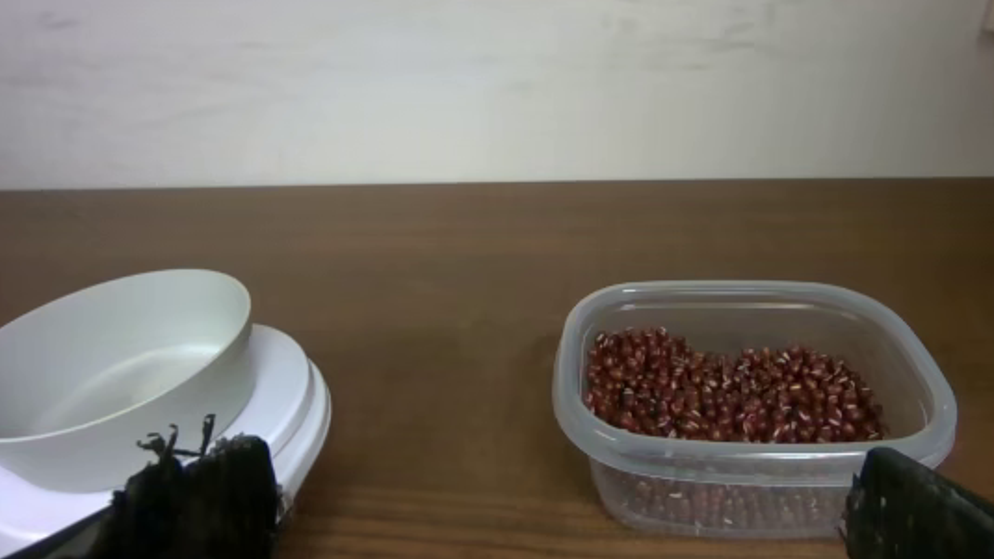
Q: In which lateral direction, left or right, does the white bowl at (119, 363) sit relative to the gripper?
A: left
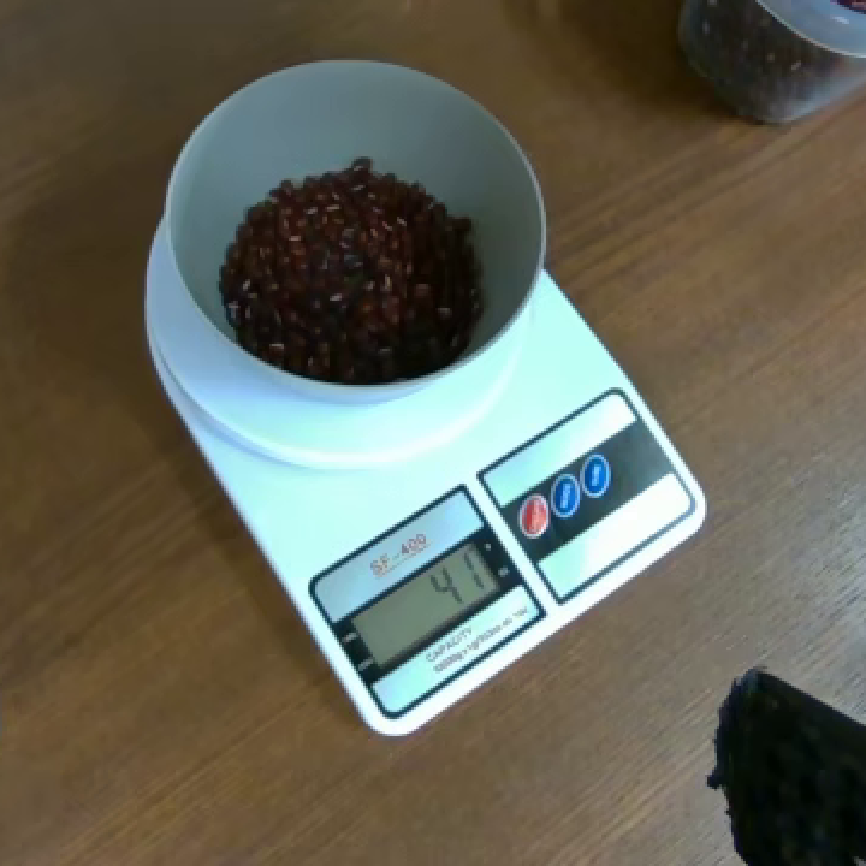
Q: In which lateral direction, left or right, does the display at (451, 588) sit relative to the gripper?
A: right
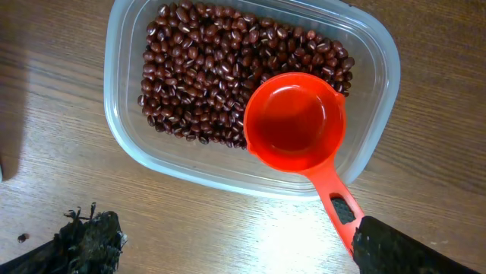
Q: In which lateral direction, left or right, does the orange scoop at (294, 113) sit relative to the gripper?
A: right
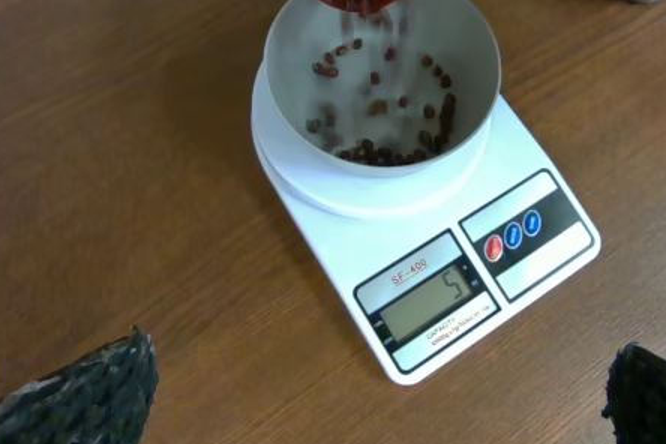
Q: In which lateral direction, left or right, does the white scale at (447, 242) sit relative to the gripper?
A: right
